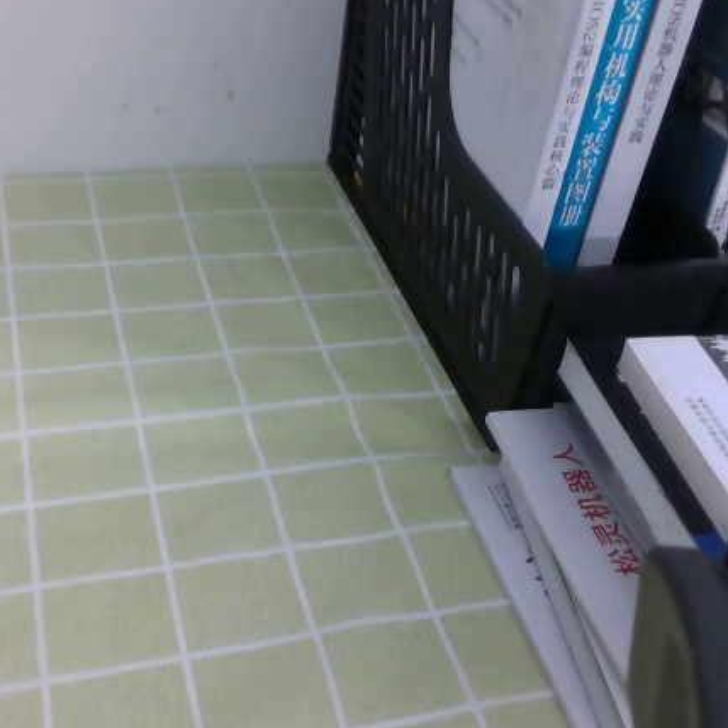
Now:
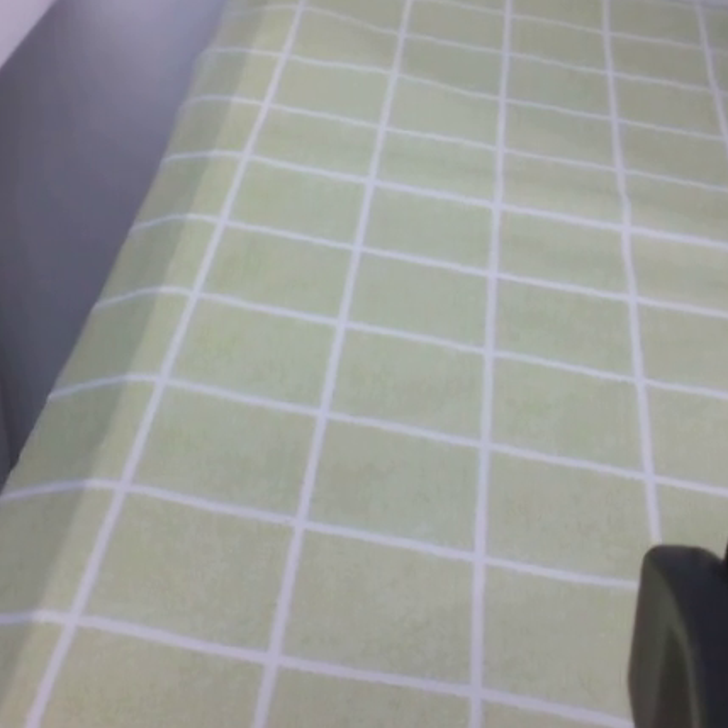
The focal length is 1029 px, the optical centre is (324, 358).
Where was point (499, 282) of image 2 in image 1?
[36, 511]
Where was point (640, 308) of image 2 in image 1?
[159, 495]
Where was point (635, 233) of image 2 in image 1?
[146, 423]
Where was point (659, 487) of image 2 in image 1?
[194, 662]
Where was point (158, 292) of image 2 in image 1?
out of view
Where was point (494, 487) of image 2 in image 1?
[58, 719]
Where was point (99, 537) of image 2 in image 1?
out of view
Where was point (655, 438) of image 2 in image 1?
[186, 616]
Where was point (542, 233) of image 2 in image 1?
[67, 448]
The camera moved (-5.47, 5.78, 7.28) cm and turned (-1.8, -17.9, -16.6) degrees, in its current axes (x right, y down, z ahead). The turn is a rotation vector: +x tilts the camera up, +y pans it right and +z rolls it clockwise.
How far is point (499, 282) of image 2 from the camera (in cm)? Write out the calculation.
In image 1: (36, 511)
Lens distortion: small
Corrected for the turn = (36, 511) rotated by (1.8, 17.9, 16.6) degrees = (335, 433)
Shift in x = 335 - 499 = -164 px
Pixels from centre = 335 - 324 = 11 px
Depth = (focal length × move right - pixels from centre × move ahead) / shift = (1029 × (-5.47) - 11 × 7.28) / (-164) = (-5628.63 - 80.08) / (-164) = -5708.71 / (-164) = 34.8 cm
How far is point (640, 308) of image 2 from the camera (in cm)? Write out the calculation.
In image 1: (159, 495)
Lens distortion: small
Corrected for the turn = (159, 495) rotated by (1.8, 17.9, 16.6) degrees = (451, 456)
Shift in x = 451 - 640 = -189 px
Pixels from centre = 451 - 324 = 127 px
Depth = (focal length × move right - pixels from centre × move ahead) / shift = (1029 × (-5.47) - 127 × 7.28) / (-189) = (-5628.63 - 924.56) / (-189) = -6553.19 / (-189) = 34.7 cm
